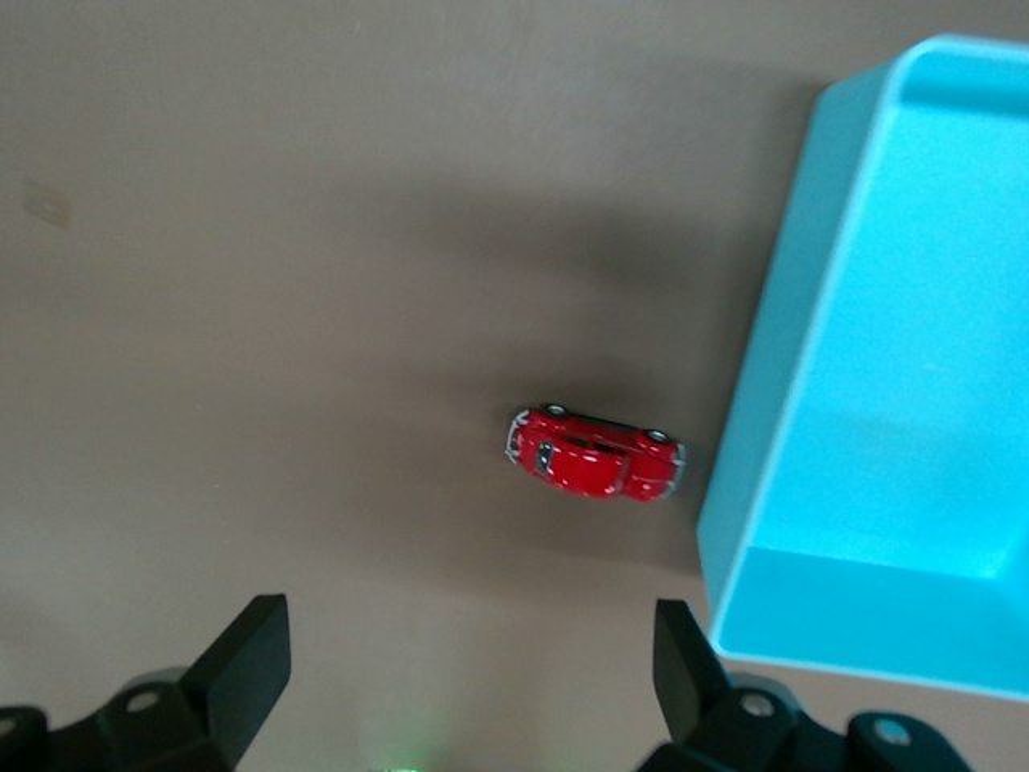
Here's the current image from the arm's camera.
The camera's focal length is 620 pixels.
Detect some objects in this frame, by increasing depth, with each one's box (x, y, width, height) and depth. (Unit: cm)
1. red toy car: [506, 404, 181, 98]; 37.3 cm
2. blue plastic bin: [699, 37, 330, 663]; 43.1 cm

